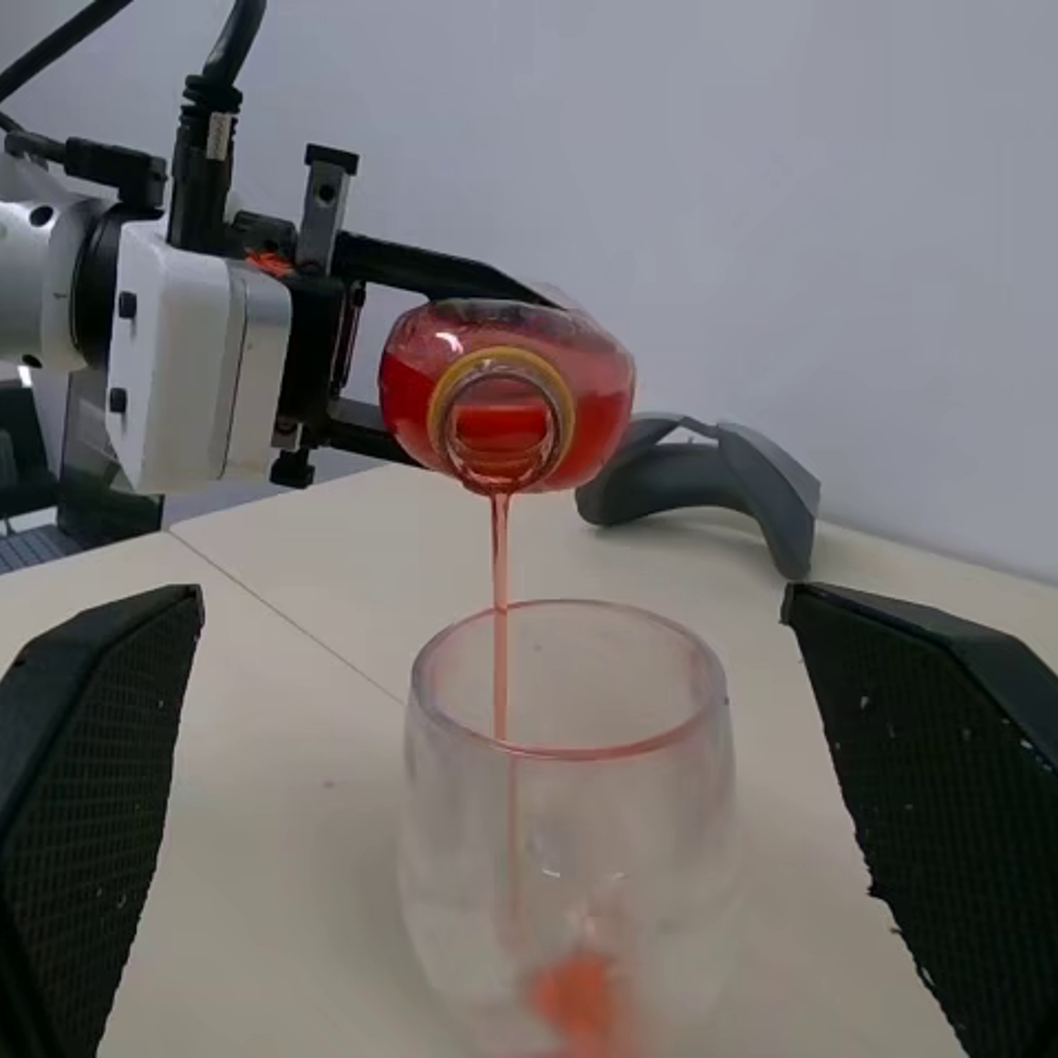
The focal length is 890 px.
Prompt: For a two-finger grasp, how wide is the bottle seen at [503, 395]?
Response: Maybe 2.3 in.

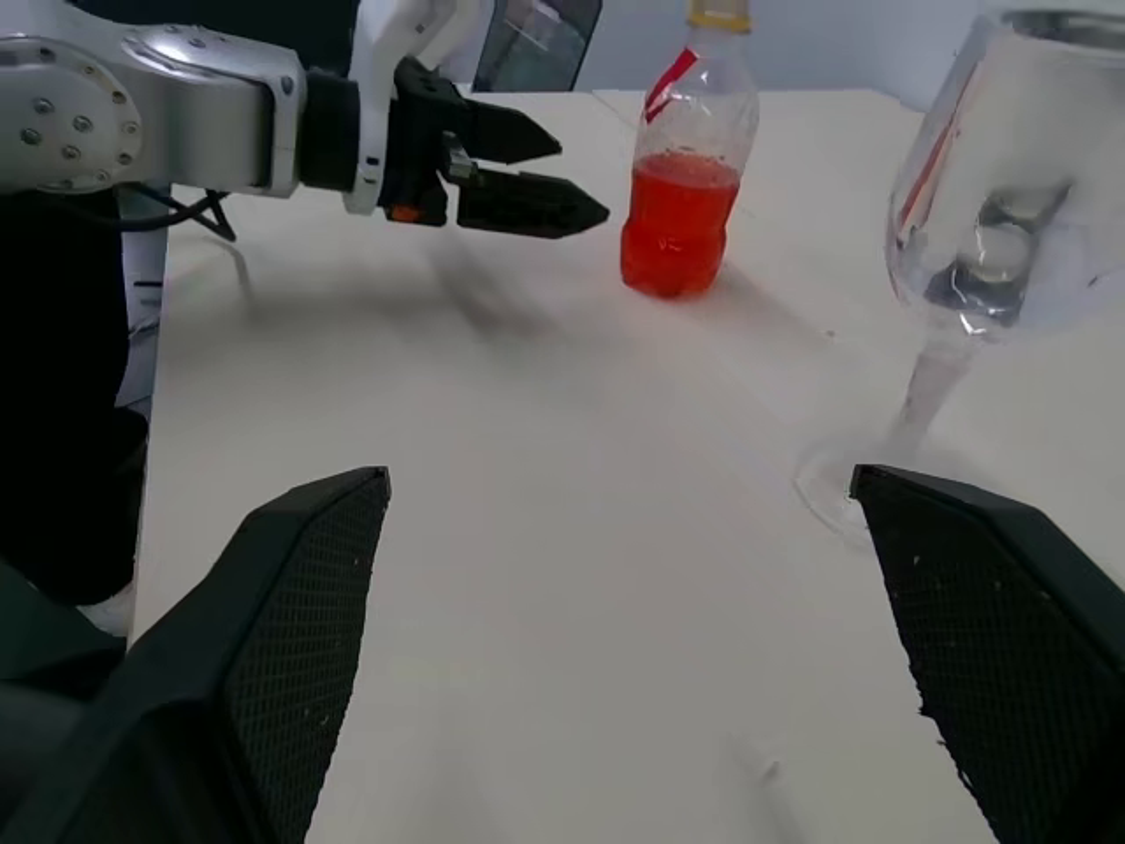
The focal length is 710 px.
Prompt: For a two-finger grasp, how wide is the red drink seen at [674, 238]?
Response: Maybe 2.1 in.

